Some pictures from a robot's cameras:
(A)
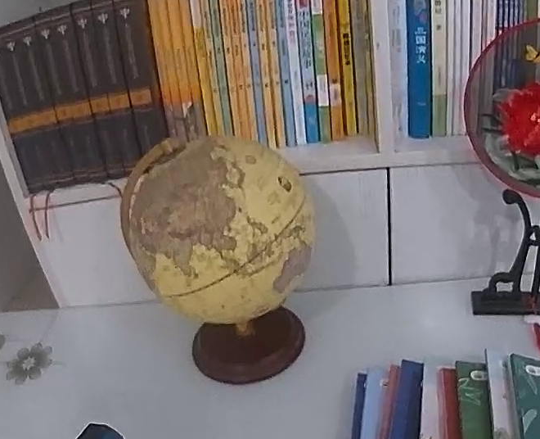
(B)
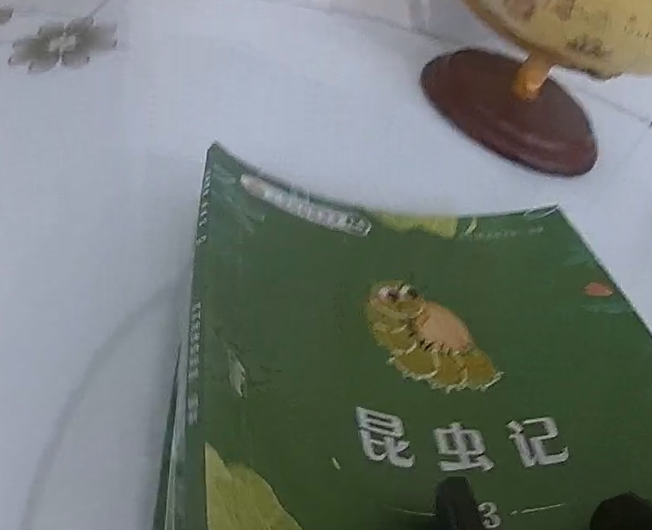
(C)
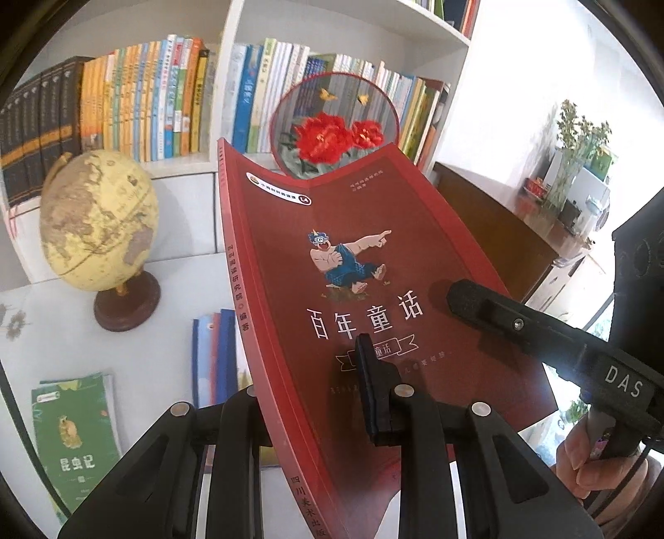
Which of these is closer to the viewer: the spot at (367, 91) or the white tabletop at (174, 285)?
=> The spot at (367, 91).
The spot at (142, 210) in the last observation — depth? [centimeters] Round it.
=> About 24 centimetres.
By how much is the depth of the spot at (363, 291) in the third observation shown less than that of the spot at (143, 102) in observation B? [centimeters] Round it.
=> 13 centimetres.
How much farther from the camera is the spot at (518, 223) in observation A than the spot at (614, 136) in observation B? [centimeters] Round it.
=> 22 centimetres.
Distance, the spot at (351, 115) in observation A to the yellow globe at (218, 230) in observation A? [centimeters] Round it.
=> About 28 centimetres.
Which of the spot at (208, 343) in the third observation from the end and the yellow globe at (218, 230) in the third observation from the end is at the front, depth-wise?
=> The yellow globe at (218, 230) in the third observation from the end.
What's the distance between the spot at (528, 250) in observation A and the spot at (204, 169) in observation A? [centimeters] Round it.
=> About 38 centimetres.
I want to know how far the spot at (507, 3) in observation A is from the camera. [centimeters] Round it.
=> About 52 centimetres.
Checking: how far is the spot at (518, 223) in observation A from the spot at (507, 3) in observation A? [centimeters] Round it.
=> About 29 centimetres.
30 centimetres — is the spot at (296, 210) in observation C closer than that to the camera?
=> Yes.
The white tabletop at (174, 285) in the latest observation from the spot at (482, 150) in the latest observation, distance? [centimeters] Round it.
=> About 85 centimetres.
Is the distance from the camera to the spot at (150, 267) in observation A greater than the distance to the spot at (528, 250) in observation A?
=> No.
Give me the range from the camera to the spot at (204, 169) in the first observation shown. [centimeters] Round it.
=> About 45 centimetres.
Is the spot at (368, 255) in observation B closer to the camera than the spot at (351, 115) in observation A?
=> Yes.
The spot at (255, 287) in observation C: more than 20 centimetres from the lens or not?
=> No.
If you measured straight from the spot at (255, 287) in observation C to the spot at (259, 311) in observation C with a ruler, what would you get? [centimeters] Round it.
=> About 1 centimetre.
